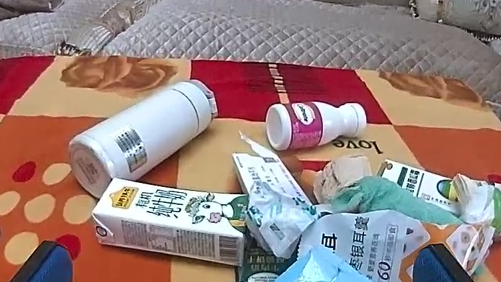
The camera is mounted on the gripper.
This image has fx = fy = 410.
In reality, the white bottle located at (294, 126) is 4.6 cm wide.
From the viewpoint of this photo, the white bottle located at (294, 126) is 41.7 cm away.
